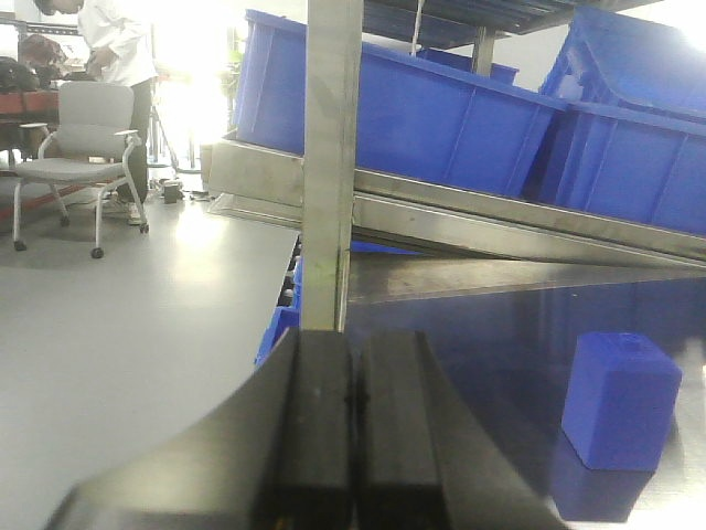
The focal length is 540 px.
Question: Depth of point <253, 214> from the viewer?
Answer: 0.724 meters

Question: Find the distance between the squat blue block at pixel <620, 401> and the camera.
Answer: 0.314 meters

Question: distance from camera to the grey chair at pixel <83, 145>?
Answer: 2.715 meters

